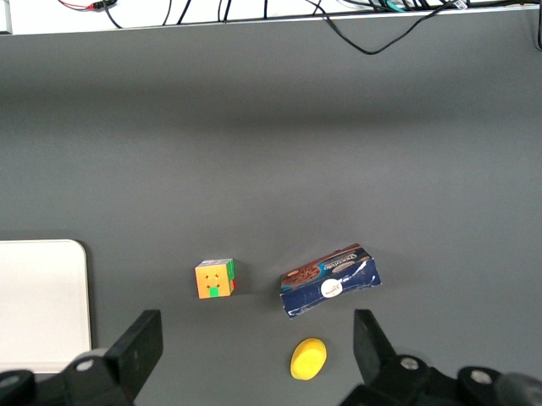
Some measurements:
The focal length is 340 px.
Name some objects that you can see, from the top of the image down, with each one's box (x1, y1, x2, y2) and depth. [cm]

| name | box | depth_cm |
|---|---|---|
| blue cookie box | [280, 258, 381, 319] | 52.5 |
| rubik's cube | [196, 259, 235, 299] | 56.9 |
| yellow lemon | [290, 338, 327, 380] | 60.5 |

